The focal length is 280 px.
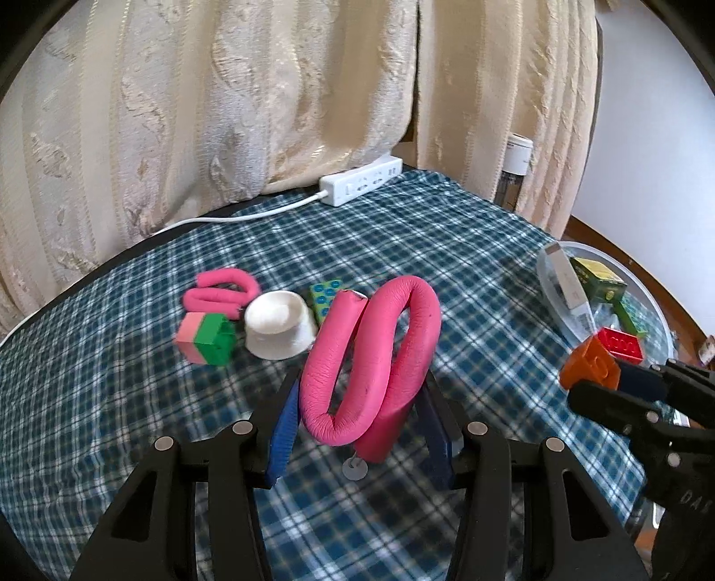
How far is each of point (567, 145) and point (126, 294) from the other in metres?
1.482

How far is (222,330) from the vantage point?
0.652 ft

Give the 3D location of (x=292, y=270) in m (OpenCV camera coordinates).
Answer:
(-0.072, -0.035, 0.290)

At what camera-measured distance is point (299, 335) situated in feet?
0.710

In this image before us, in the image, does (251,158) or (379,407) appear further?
(251,158)

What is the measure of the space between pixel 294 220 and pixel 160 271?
203mm

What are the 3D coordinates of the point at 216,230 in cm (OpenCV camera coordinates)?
(-21.3, -10.9, 36.3)

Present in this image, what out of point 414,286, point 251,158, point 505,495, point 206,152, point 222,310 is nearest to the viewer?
point 505,495

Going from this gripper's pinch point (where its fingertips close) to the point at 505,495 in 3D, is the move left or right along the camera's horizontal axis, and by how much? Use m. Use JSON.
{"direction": "right", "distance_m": 0.035}

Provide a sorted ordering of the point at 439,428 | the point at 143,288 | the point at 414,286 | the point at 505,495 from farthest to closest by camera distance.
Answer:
the point at 143,288
the point at 414,286
the point at 439,428
the point at 505,495

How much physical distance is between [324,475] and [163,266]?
1.085 ft

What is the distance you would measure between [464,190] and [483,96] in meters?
0.227

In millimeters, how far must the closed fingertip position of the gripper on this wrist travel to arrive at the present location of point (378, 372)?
36

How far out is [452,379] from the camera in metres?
0.197

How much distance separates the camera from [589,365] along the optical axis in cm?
9.4

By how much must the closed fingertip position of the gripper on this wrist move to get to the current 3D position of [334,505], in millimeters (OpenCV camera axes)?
(-14, 87, 3)

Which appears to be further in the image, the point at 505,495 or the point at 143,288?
the point at 143,288

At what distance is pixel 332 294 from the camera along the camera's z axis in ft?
0.794

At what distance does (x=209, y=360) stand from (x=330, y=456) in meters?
0.124

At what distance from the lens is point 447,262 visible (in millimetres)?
299

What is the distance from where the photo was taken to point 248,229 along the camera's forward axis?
0.359m

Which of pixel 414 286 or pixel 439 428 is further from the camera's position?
pixel 414 286

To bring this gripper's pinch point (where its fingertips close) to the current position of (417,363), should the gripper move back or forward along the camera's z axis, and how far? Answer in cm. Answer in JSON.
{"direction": "back", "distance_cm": 3.1}

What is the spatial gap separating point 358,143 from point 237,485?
421 millimetres

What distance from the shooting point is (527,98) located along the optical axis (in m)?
0.556

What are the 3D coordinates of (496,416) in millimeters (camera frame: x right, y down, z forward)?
(101, 83, 172)

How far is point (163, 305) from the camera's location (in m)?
0.252
